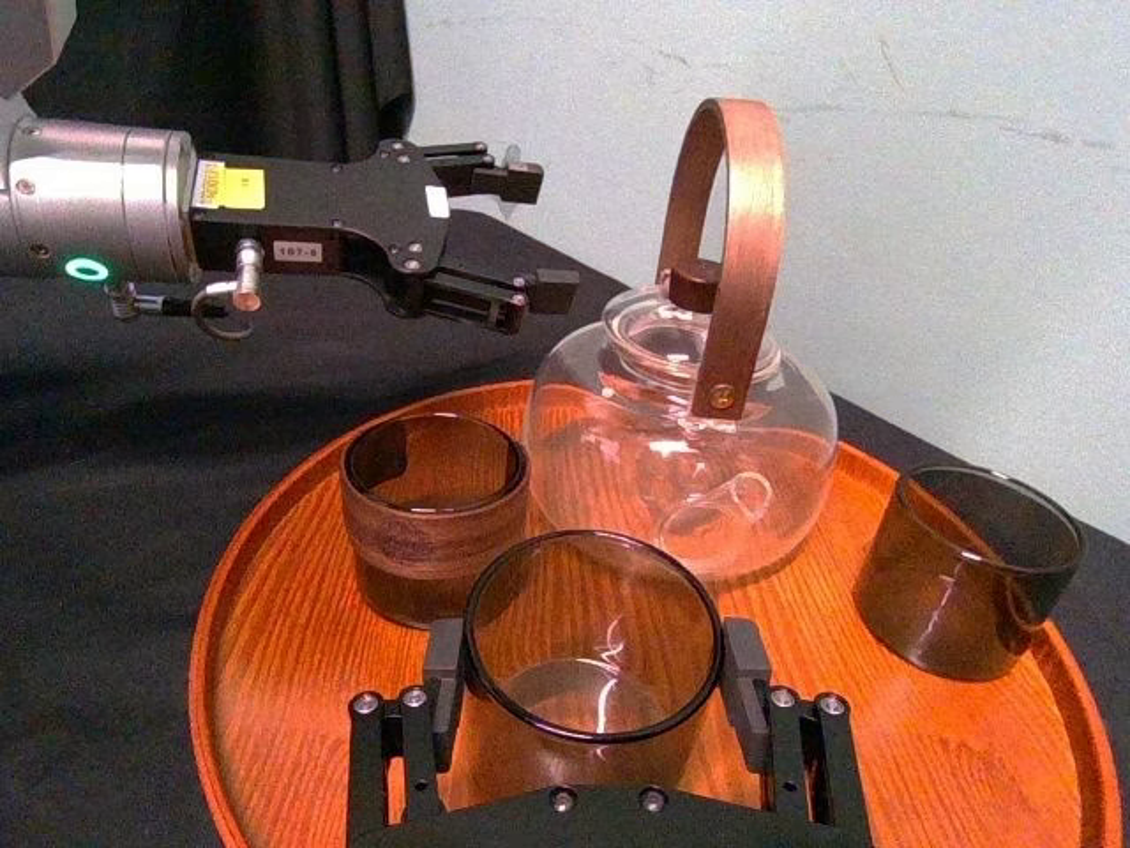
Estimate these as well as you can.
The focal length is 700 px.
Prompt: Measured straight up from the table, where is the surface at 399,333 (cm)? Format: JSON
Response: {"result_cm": 0.0}

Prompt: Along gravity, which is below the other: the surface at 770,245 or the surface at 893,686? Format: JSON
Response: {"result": "surface at 893,686"}

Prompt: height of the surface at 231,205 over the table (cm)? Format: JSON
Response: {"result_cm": 13.9}

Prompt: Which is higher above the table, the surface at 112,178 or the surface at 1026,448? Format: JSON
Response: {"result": "surface at 112,178"}

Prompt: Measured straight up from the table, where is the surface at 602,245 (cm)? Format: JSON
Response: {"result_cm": 2.1}

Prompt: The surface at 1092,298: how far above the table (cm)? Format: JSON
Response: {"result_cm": 11.0}

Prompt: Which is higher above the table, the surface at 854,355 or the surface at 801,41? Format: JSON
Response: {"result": "surface at 801,41"}

